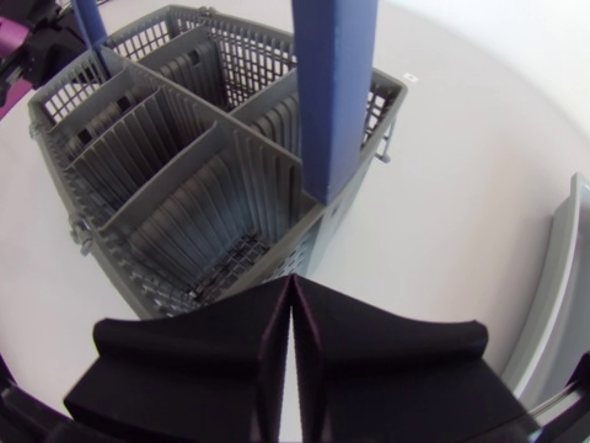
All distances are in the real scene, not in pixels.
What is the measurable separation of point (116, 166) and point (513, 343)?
1.142 ft

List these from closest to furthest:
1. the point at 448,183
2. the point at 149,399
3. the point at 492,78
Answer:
the point at 149,399
the point at 448,183
the point at 492,78

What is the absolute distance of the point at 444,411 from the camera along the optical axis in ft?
0.100

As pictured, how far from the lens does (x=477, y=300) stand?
0.191 metres

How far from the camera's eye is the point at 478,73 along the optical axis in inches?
13.40

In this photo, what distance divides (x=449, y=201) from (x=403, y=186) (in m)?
0.048

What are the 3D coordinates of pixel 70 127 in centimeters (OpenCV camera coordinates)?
(-17.2, -6.9, 15.3)

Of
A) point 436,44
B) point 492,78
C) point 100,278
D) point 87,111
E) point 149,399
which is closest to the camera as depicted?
point 149,399

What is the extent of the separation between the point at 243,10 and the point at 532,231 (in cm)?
55.7

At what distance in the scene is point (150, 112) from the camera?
0.162m

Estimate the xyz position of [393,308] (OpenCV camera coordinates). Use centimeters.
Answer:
(7.3, 6.5, 19.1)

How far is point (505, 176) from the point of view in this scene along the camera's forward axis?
0.248m

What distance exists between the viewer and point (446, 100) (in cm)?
29.6

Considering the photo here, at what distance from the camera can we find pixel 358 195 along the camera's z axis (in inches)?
9.10

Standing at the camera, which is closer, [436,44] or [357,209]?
[357,209]

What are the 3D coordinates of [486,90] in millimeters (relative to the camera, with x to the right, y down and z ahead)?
(294, -196, 319)

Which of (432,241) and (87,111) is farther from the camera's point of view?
(432,241)

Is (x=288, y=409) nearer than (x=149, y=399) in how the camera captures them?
No

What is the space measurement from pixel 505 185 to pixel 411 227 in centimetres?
14.4

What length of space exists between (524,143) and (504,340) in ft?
0.875

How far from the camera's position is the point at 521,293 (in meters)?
0.191

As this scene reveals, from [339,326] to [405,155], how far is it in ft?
0.772

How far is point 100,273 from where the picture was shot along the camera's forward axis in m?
0.193
